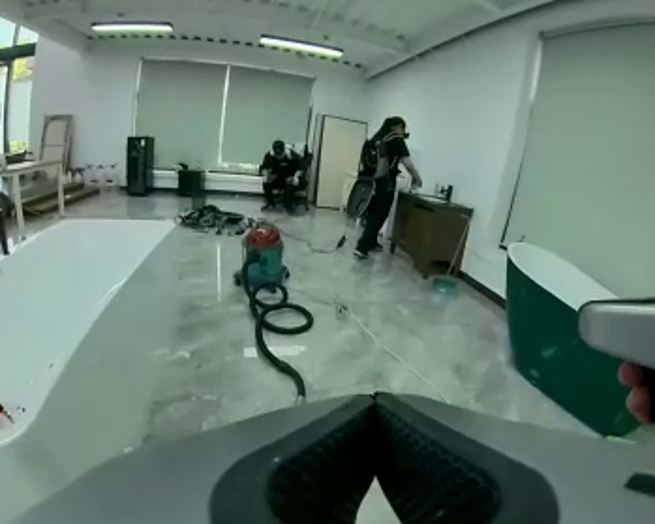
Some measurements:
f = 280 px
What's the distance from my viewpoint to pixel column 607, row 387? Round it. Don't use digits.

ninety-seven centimetres

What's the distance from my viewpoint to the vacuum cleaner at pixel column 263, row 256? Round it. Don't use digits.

two hundred twenty-one centimetres

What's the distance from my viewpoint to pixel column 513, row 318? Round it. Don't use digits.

one hundred fifty-two centimetres

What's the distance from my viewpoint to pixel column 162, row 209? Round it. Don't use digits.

four hundred twenty-four centimetres

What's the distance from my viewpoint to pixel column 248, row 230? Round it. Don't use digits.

three hundred sixty-four centimetres

